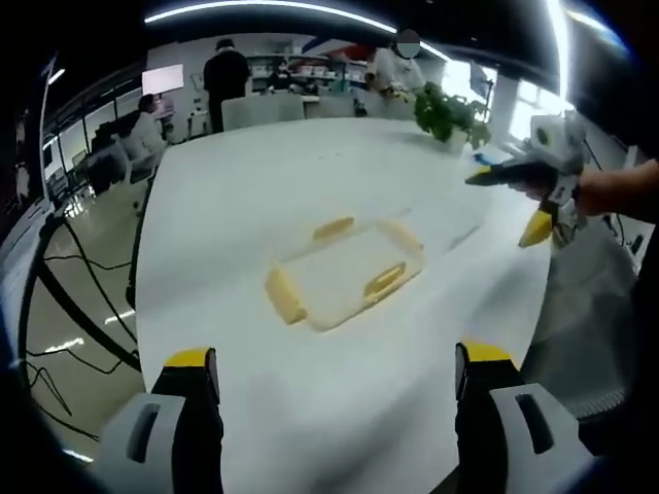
Operator: What's the straight distance from point (313, 240) over to point (357, 150) (mm)? No need to be exact.
Robot: 464 mm
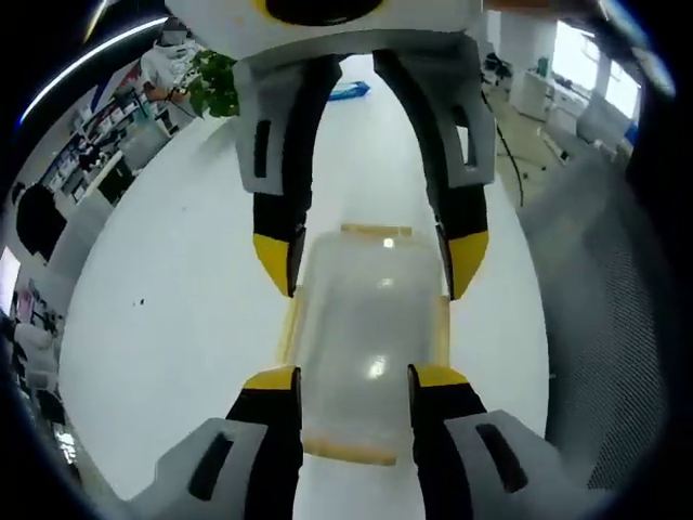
Operator: What's the straight distance from point (162, 273) over to point (519, 131) (mm)? No need to be exact.
Robot: 3180 mm
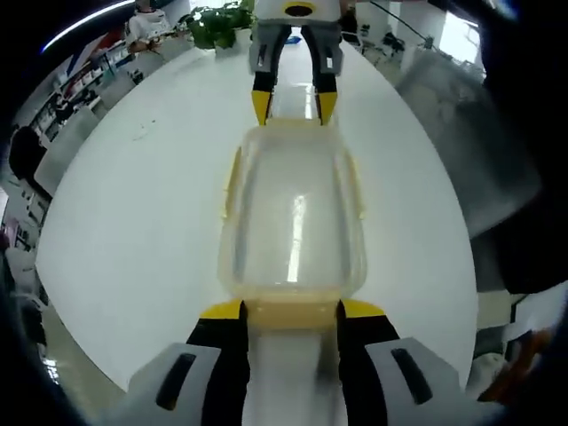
Operator: What's the straight distance from point (410, 232) over to point (144, 246) (mm)? No need to be exact.
Robot: 322 mm
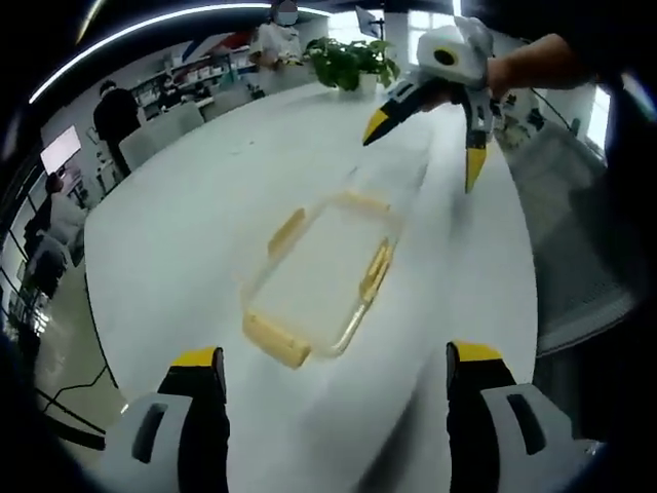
Operator: What's the straight distance from point (283, 192) over to point (181, 117) (mm)? No need to be exact.
Robot: 908 mm
